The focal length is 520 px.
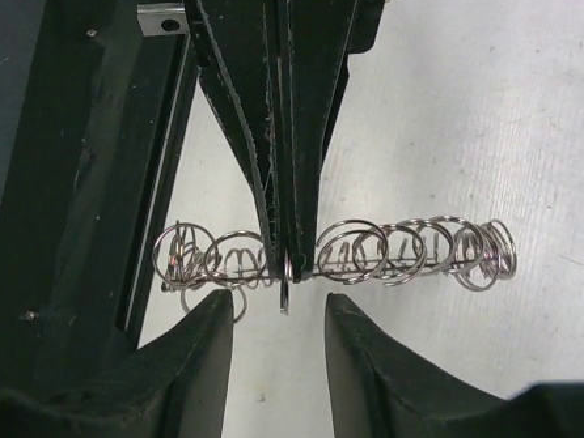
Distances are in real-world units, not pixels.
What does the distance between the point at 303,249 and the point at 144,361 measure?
0.199ft

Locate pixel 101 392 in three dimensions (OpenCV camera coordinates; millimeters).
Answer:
(-28, 26, 74)

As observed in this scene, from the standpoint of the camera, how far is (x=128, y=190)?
1.371ft

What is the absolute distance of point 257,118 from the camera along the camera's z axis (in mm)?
127

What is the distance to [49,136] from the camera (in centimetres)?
44.0

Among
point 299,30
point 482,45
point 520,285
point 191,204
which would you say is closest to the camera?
point 299,30

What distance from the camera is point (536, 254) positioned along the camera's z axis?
33.8cm

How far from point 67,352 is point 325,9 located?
0.385 metres

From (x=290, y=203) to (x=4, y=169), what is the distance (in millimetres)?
403

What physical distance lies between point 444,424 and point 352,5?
99 mm

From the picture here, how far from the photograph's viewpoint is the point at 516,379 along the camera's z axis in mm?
331

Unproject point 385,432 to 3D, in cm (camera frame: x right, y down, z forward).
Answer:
(1.3, 3.0, 7.1)

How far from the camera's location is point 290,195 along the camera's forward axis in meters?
0.135

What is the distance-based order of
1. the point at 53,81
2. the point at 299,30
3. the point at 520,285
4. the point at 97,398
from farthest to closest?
the point at 53,81 → the point at 520,285 → the point at 299,30 → the point at 97,398

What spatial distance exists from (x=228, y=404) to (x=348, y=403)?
297 millimetres

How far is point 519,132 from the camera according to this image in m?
0.349

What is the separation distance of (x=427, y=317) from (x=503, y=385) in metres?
0.065

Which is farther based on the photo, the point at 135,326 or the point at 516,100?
the point at 135,326

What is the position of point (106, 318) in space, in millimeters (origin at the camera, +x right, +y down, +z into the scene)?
(-149, 80, 411)

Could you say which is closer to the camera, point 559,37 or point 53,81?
point 559,37

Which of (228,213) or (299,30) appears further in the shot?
(228,213)

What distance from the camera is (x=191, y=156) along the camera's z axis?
0.409m

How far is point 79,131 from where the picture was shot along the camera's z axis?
0.433 meters
